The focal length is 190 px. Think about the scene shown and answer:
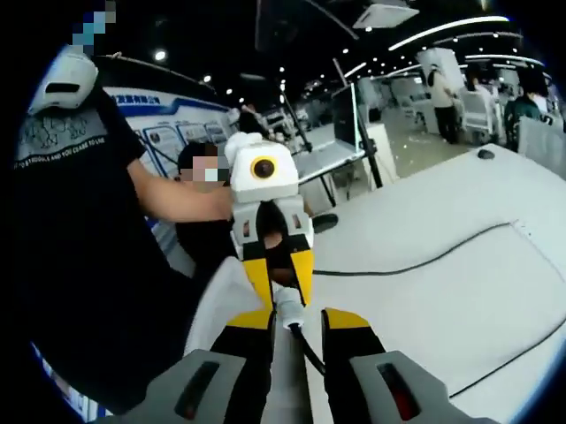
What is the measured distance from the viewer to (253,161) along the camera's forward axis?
0.19 m

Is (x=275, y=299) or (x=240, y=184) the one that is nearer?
(x=275, y=299)

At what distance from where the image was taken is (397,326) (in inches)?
9.49

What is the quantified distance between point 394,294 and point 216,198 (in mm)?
378

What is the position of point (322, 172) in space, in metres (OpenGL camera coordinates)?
(0.106, 0.158, -0.617)

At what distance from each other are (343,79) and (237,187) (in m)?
0.65

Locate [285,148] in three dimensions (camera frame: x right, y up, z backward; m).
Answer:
(-0.006, 0.075, -0.190)

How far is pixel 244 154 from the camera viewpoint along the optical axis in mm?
183

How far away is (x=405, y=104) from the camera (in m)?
3.32

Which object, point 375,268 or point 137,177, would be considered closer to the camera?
point 137,177

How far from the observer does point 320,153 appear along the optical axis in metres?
0.80

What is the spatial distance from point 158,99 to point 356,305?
8.644 feet

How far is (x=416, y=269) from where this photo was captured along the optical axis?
31.3 cm

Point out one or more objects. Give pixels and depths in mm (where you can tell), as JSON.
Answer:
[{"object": "gland", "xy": [287, 311], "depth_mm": 124}, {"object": "thin black cable", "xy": [305, 346]}]

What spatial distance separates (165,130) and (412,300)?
2419 millimetres

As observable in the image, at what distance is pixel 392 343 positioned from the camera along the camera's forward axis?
0.726ft

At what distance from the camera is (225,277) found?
0.35 meters

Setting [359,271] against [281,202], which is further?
[359,271]
